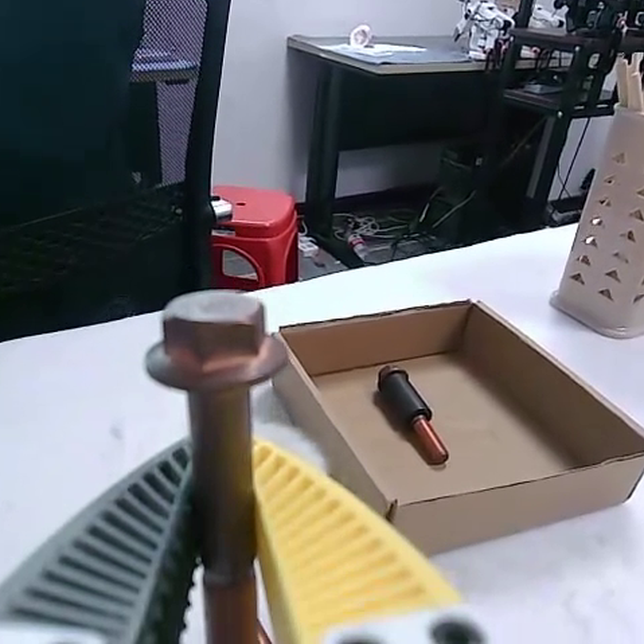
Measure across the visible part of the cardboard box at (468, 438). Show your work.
Real size: about 17.5 cm
Endpoints: (322, 323), (567, 517)
Size in pixels = sqrt((567 - 322)^2 + (517 - 323)^2) = 313 px
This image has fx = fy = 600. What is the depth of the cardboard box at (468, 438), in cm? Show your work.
Depth = focal length * real size / size in pixels = 600 * 17.5 / 313 = 33.5 cm
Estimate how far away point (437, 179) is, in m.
2.438
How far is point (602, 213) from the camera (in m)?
0.453
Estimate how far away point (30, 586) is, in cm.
8.4
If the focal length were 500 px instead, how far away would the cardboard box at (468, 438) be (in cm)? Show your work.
Depth = focal length * real size / size in pixels = 500 * 17.5 / 313 = 28.0 cm
